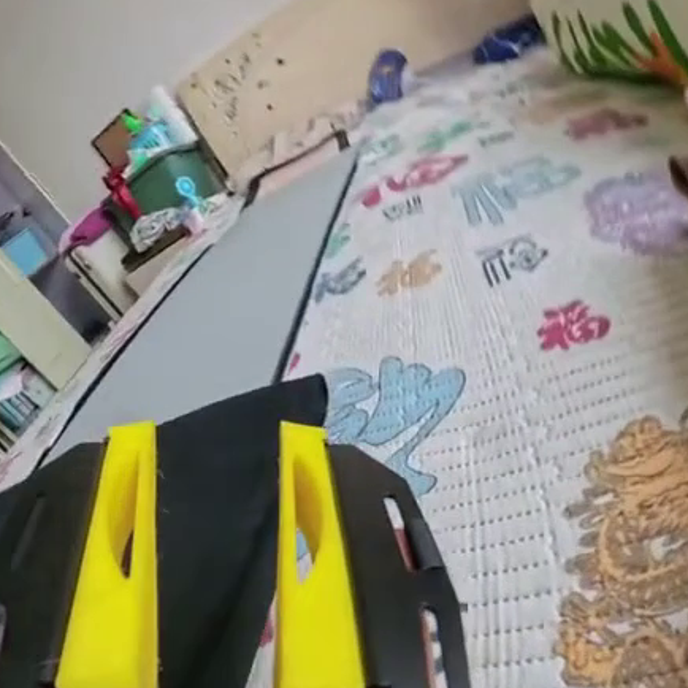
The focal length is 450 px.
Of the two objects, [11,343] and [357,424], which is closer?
[357,424]

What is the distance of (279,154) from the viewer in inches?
101.32

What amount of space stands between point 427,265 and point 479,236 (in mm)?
86

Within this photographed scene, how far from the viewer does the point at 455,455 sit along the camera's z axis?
36.0cm

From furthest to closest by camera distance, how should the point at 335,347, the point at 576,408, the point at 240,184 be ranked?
the point at 240,184, the point at 335,347, the point at 576,408

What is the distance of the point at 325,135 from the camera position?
2455 millimetres

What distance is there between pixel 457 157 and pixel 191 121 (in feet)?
9.19

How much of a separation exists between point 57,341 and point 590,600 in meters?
4.35

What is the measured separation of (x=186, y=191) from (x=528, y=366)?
9.061 ft

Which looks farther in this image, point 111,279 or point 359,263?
point 111,279

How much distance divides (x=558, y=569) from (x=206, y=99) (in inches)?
137.60

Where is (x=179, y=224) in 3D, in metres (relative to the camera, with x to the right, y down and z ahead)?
(-1.026, -0.815, 2.770)

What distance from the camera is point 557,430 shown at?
327mm

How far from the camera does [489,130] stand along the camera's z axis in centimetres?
109.0

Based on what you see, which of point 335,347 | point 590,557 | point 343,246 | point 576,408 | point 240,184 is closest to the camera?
point 590,557

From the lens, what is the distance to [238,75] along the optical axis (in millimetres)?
2844

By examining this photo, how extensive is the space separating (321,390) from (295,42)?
2988 mm

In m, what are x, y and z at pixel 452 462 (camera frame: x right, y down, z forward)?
(0.091, 0.091, 0.356)

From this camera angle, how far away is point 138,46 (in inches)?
111.18

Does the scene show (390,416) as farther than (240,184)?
No

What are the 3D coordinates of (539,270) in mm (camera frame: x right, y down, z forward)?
(223, -88, 500)

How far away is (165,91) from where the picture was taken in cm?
300.6

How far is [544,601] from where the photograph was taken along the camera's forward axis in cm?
23.0
